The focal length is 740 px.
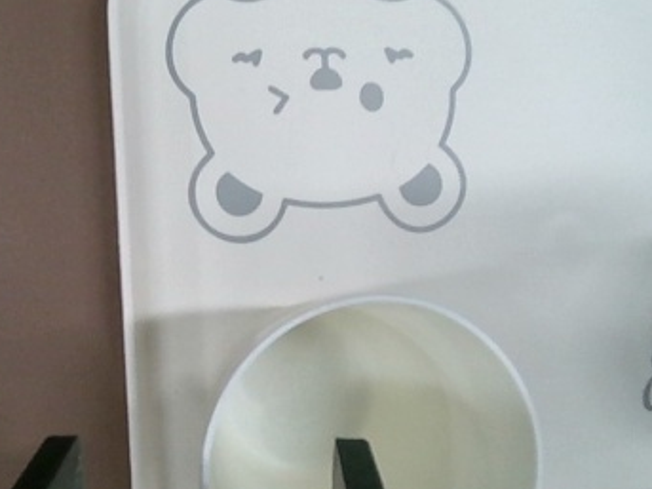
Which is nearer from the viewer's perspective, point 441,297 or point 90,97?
point 90,97

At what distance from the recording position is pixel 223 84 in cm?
23.4

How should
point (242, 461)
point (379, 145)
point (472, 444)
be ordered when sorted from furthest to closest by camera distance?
point (379, 145) → point (242, 461) → point (472, 444)

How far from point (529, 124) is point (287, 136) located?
0.09 metres

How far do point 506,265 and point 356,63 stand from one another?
0.09 metres

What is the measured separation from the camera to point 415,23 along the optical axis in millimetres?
251

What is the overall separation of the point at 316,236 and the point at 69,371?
0.295 feet

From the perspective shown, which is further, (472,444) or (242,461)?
(242,461)

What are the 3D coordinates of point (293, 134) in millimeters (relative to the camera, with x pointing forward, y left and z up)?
(241, 11, 36)

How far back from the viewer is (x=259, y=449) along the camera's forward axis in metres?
0.23

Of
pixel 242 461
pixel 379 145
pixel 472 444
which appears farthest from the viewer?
pixel 379 145

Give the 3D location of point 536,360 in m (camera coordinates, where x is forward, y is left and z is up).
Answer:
(0.263, -0.072, -0.040)

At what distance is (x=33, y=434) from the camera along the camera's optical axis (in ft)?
0.73

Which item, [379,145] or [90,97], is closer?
[90,97]

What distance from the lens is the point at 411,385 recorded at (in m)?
0.23

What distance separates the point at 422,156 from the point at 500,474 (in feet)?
0.35

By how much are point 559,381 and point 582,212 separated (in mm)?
59

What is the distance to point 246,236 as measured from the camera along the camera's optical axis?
0.777ft

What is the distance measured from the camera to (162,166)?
22.9 cm

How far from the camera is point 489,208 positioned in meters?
0.26

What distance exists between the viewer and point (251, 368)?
0.756 feet

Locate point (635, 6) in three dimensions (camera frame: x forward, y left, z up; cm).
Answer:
(27.0, -10.9, 8.5)
